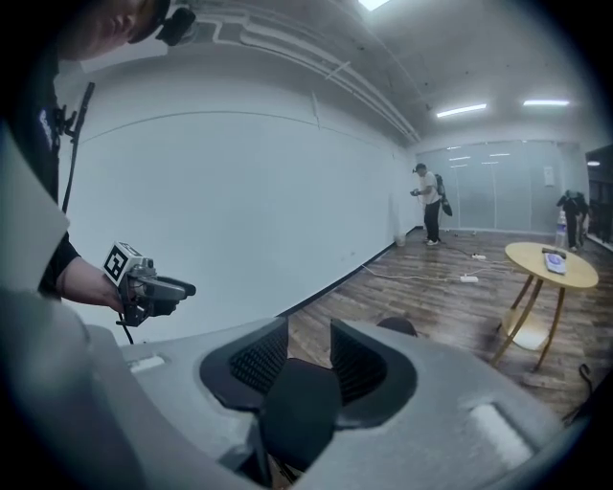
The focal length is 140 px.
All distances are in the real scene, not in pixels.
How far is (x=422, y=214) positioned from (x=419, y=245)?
65.62 inches

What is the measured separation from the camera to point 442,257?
1754mm

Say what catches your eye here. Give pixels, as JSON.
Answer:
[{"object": "dark seat", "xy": [297, 411]}]

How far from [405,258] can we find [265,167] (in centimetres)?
231.7

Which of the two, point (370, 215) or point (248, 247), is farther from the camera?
point (370, 215)

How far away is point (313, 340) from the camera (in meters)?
1.046

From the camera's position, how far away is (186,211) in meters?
0.870

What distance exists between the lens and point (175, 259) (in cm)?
84.7

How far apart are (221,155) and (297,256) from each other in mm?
1134

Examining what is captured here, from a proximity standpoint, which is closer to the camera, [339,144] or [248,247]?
[248,247]

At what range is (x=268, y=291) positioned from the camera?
127.6cm

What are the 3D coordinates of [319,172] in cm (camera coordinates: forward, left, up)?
(151.7, -12.8, 83.6)

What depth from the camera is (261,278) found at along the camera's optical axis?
1236mm

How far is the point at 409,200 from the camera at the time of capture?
125.72 inches

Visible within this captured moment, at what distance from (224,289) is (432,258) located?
2711 mm

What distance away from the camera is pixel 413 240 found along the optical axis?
2.750m

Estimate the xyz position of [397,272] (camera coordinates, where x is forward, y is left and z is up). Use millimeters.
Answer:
(1759, -1198, -339)

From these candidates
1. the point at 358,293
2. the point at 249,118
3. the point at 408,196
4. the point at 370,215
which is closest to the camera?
the point at 249,118
